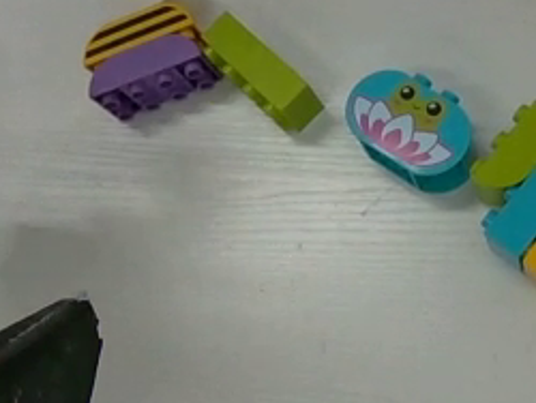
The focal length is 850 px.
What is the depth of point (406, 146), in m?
0.38
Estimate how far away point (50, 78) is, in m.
0.48
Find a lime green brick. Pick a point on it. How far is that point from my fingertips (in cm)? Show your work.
Where the fingertips would meet: pixel (344, 319), depth ≈ 14.9 cm
Lime green brick: pixel (239, 54), depth ≈ 41.9 cm
Forward = object depth − fingertip depth = 41.9 − 14.9 = 27.0 cm
Right of the fingertips ≈ -5.2 cm
Down from the fingertips ≈ -9.3 cm
Distance = √(forward² + right² + down²) = √(27.0² + (-5.2)² + (-9.3)²) = 29.0 cm
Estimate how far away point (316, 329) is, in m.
0.40
